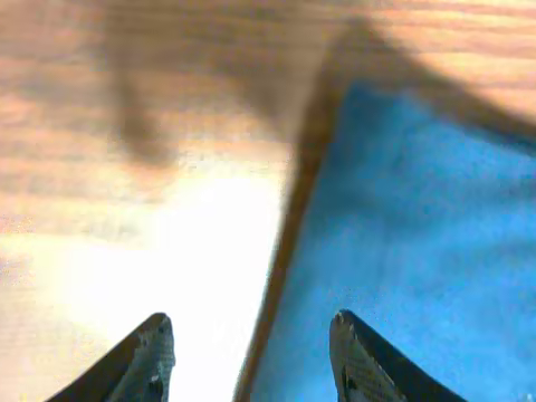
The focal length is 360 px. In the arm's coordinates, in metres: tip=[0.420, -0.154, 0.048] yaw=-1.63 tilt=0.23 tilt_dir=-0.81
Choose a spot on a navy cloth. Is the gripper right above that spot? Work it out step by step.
Navy cloth: pixel (452, 243)
Spot straight below the gripper: (229, 249)
Gap right in the picture: about 0.094 m
Gap up in the picture: about 0.000 m
Picture right, in the arm's axes = (cos(yaw), sin(yaw)) = (cos(-1.63), sin(-1.63)) = (-0.059, -0.998)
Picture up, in the arm's axes = (-sin(yaw), cos(yaw)) = (0.998, -0.059)
Move = gap right * picture right + gap up * picture up = 0.094 * (-0.059, -0.998) + 0.000 * (0.998, -0.059) = (-0.006, -0.094) m
Target = tip + move = (0.420, -0.154) + (-0.006, -0.094) = (0.414, -0.248) m
Distance to move = sqrt((-0.006)^2 + (-0.094)^2) = 0.094 m
Lined up (within 0.02 m)? 0.094 >= 0.02, so no
